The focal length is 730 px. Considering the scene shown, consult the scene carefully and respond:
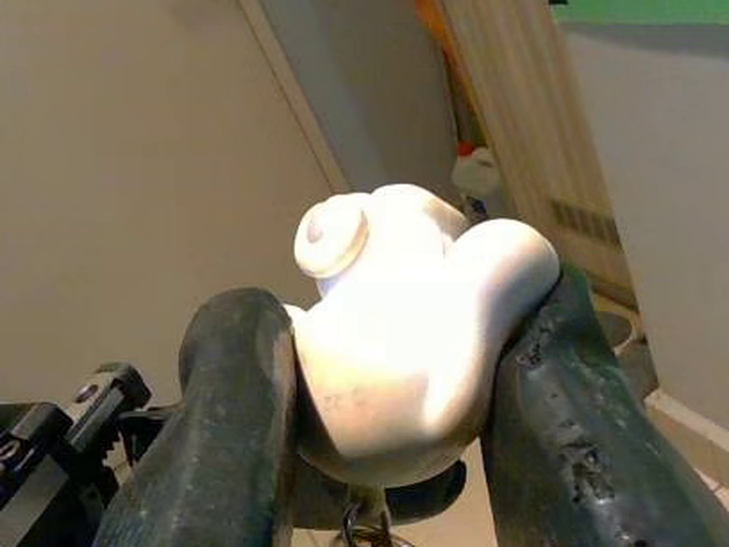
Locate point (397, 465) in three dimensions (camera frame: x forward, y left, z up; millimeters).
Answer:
(84, -4, -22)

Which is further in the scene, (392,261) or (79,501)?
(79,501)

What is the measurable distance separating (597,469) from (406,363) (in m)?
0.025

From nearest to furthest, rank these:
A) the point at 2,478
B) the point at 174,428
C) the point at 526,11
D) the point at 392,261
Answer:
1. the point at 174,428
2. the point at 392,261
3. the point at 2,478
4. the point at 526,11

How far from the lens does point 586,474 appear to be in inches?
2.52

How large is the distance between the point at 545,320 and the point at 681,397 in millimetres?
988

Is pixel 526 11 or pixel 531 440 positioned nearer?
pixel 531 440

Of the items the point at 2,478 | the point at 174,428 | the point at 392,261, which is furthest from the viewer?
the point at 2,478

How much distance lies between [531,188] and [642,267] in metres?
0.383

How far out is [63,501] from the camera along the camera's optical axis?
0.148 meters

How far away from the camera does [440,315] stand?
8.5cm

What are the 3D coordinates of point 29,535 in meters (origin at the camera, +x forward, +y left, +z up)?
(0.139, 0.066, -0.052)

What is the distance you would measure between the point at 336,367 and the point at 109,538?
3.4cm

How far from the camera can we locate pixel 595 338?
8.2 cm

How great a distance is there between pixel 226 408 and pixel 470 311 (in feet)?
0.102

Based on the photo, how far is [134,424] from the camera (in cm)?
16.9

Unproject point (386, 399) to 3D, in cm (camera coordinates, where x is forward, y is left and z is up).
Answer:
(8.2, -0.2, -1.4)

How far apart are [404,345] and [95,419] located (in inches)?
4.16

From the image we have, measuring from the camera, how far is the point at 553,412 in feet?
0.234

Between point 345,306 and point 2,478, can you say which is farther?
point 2,478

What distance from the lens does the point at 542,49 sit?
1013mm

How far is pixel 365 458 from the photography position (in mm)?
84

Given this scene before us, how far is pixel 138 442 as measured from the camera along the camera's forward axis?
0.170 m
